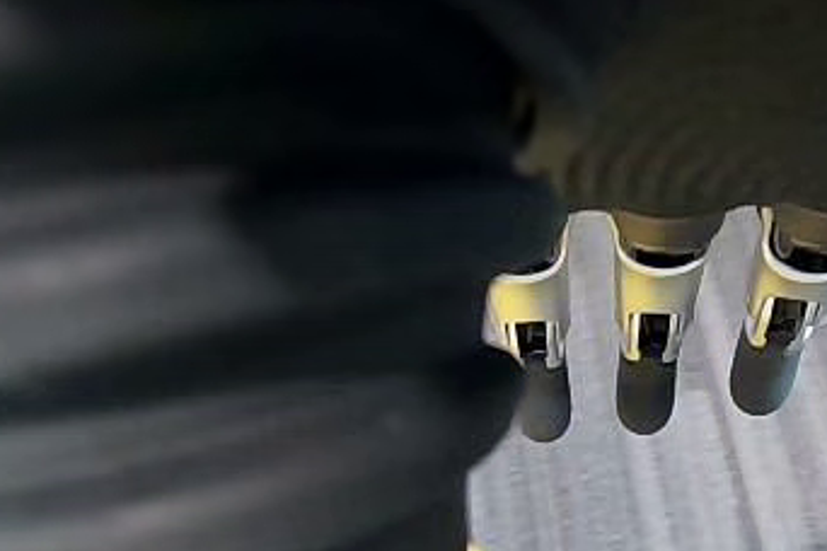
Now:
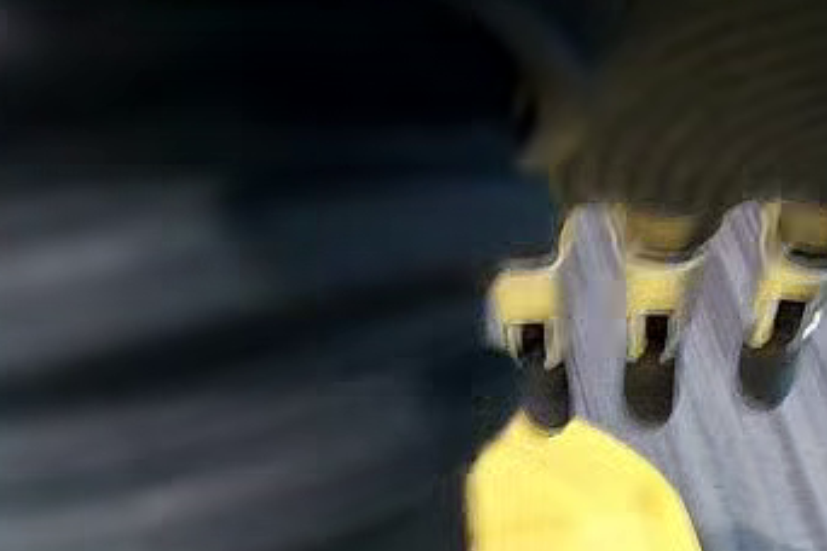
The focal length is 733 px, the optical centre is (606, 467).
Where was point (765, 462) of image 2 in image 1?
[714, 492]
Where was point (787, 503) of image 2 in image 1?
[730, 534]
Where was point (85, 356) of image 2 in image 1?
on the gripper
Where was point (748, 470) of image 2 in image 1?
[696, 496]
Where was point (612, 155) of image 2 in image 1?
on the gripper
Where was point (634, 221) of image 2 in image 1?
on the gripper
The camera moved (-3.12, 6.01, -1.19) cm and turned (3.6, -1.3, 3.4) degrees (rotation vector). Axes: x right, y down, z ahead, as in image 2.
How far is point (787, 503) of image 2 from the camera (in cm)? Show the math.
In image 1: (730, 534)
Lens distortion: small
With the camera's turn undone = (730, 534) rotated by (-3.6, 1.3, -3.4) degrees = (753, 573)
Disparity in y = 573 − 503 = 70 px
Pixels from centre = 573 − 467 = 106 px
Depth = (focal length × move down − pixels from centre × move ahead) ÷ disparity = (733 × 6.01 − 106 × (-1.19)) ÷ 70 = (4405.33 − (-126.14)) ÷ 70 = 4531.47 ÷ 70 = 64.7 cm
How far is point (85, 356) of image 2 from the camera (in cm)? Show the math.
In image 1: it moves with the camera, so can't triangulate
Depth by eye ≈ 4.1 cm
